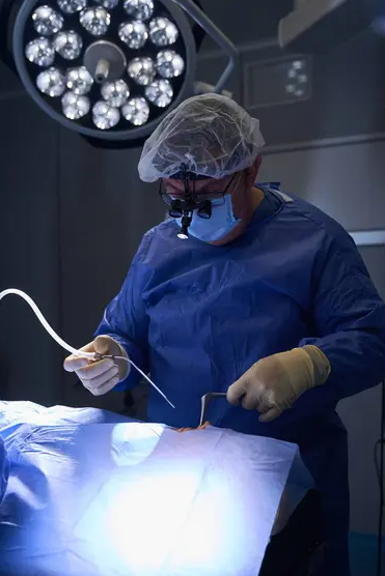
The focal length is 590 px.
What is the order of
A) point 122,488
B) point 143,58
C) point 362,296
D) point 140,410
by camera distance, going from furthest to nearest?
point 140,410 > point 143,58 > point 362,296 > point 122,488

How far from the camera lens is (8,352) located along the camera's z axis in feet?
9.53

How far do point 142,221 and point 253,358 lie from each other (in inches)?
57.7

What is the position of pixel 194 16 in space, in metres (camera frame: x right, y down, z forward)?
(0.01, -0.71, 1.55)

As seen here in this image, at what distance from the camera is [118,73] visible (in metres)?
1.61

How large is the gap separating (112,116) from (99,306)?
46.8 inches

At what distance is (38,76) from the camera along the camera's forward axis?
163 cm

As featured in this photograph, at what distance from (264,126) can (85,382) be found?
1.43 m

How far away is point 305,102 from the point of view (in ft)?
7.53

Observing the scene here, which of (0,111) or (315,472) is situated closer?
(315,472)

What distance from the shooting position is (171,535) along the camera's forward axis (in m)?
0.82

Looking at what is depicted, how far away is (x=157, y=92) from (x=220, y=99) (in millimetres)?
402

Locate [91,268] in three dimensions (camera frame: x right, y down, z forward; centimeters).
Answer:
(-46, -9, 272)

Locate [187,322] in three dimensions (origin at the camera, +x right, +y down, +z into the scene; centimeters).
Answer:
(-1, 8, 133)

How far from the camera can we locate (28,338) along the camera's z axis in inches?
112

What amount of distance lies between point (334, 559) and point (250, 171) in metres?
0.87

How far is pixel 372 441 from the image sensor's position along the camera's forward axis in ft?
7.26

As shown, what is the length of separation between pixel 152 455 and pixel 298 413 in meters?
0.37

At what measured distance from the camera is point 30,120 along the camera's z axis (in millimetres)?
2836

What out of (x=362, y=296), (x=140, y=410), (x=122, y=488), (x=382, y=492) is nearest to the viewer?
(x=122, y=488)

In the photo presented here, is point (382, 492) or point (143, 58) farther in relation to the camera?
point (382, 492)

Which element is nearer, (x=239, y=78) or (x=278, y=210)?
(x=278, y=210)

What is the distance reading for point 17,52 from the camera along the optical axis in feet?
5.13
